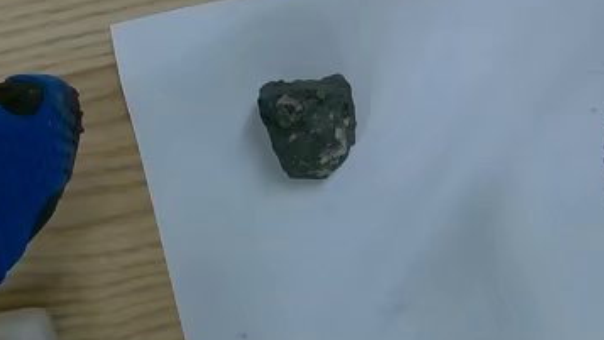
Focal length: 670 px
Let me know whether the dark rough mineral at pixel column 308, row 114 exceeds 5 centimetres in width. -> No.
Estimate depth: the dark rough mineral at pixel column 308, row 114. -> 14.6 centimetres.
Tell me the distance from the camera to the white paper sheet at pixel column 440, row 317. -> 16.9 centimetres.
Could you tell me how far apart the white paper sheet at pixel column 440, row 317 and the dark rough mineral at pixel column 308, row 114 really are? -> 6.7 centimetres.
